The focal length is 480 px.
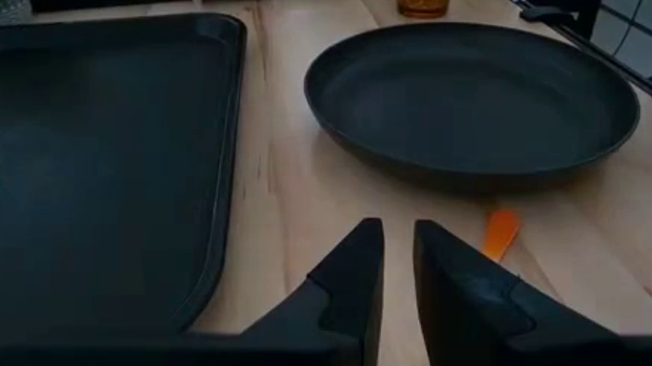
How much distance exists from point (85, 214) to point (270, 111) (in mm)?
166

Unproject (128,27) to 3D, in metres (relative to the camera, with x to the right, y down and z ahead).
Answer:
(-0.221, -0.175, 0.546)

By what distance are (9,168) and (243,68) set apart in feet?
0.726

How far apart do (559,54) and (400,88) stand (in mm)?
154

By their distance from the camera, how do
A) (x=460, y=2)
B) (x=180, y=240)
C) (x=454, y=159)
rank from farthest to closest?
(x=460, y=2), (x=454, y=159), (x=180, y=240)

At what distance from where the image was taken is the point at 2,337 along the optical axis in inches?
9.93

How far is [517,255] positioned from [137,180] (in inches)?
10.31

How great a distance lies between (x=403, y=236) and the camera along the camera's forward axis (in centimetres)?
29.3

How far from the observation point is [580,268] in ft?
0.872

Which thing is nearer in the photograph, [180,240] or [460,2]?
[180,240]

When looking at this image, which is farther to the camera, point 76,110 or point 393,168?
point 76,110

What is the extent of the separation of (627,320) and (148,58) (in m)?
0.486

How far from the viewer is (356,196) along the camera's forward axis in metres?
0.325

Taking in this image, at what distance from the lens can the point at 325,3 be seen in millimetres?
651

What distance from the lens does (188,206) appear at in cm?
32.4

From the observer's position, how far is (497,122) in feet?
1.269

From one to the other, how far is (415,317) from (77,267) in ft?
0.637

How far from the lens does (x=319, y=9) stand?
2.081 feet

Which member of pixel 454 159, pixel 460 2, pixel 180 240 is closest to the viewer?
pixel 180 240

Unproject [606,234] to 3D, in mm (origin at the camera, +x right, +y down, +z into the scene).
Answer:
(174, 32, 285)

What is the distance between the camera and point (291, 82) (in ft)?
1.532

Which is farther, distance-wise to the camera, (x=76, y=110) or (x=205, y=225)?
(x=76, y=110)

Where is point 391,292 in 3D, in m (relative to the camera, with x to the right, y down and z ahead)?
(0.036, 0.059, 0.260)
